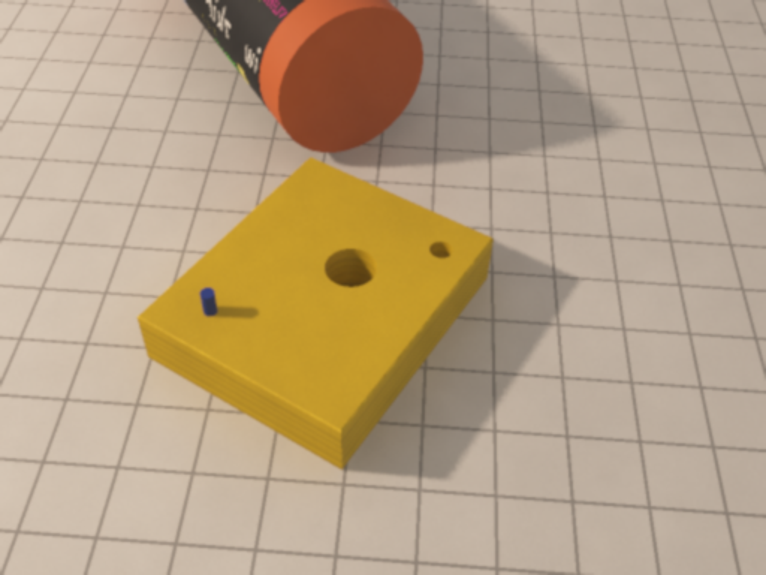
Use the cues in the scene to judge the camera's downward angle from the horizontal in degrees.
48°

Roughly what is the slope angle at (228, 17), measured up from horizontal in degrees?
71°

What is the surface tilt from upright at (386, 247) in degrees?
90°

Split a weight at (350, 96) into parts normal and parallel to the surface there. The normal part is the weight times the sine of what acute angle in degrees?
0°

